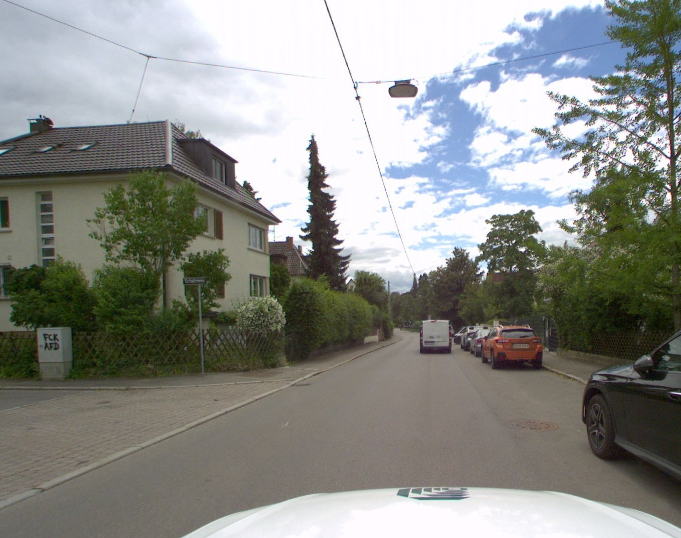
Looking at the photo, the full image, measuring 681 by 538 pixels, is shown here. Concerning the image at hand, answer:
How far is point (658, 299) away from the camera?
35.7 feet

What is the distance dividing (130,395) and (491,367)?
11.0 metres

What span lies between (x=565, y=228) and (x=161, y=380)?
40.5 ft

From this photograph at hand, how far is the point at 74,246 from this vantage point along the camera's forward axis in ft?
64.5

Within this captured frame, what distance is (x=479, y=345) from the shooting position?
66.6ft

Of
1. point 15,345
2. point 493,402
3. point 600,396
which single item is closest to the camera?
point 600,396

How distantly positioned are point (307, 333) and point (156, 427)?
12.9 metres

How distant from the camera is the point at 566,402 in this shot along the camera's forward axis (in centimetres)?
758

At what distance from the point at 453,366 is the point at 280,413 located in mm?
9455

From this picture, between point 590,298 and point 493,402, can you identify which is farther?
point 590,298

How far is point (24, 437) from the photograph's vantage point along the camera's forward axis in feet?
24.2

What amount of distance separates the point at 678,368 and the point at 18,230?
23.2 m

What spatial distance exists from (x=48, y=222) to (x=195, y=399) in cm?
1394

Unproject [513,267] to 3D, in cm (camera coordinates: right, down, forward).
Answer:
(1674, -28, 3959)

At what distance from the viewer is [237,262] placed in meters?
23.4

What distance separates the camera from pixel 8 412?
381 inches

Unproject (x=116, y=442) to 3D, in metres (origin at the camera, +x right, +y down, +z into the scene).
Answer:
(-3.13, 2.51, 6.74)

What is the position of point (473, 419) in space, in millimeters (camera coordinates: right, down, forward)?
(2172, 2395, 6523)

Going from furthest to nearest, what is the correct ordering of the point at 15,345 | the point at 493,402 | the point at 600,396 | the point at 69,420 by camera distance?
the point at 15,345, the point at 69,420, the point at 493,402, the point at 600,396

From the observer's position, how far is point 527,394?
8.74 meters

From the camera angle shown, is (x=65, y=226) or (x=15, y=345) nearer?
(x=15, y=345)

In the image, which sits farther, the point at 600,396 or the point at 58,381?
the point at 58,381

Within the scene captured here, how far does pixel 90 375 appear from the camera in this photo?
14049 millimetres
